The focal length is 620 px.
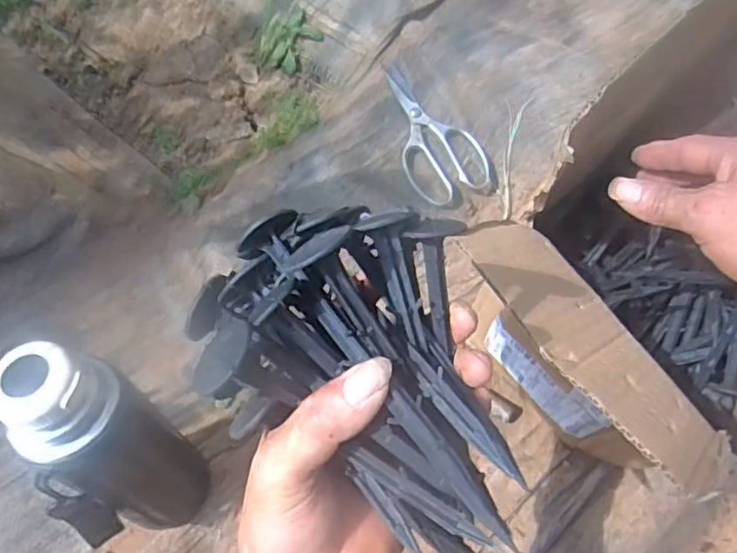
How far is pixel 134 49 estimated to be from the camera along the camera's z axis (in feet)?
3.07

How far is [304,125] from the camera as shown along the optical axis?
2.570 ft

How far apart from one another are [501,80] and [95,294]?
53.9cm

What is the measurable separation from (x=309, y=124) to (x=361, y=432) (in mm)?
589

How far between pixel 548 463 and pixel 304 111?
51.2 cm

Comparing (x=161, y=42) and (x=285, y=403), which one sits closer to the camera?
(x=285, y=403)

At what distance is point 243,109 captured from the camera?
848mm

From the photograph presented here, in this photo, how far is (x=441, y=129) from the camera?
0.77 meters

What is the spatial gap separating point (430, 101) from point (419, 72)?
0.04 metres

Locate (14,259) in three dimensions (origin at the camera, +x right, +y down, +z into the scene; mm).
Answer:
(-340, -17, 618)

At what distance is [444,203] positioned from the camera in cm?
74.6

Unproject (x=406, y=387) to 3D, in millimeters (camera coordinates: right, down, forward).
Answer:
(16, 46, 259)

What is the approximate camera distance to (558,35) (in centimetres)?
79.6

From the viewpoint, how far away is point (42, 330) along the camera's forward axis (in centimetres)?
61.2

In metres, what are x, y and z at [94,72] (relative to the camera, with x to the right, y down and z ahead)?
(-0.390, -0.292, 0.907)

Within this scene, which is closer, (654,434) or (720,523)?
(654,434)

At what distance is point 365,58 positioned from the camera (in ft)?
2.64

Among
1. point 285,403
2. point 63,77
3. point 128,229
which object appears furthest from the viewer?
point 63,77

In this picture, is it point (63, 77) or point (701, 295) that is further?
point (63, 77)

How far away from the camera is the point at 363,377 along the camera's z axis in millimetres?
250

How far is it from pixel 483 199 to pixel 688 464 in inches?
18.76

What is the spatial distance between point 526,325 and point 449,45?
0.54m

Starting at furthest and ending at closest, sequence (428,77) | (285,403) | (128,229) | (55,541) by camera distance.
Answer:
(428,77) → (128,229) → (55,541) → (285,403)
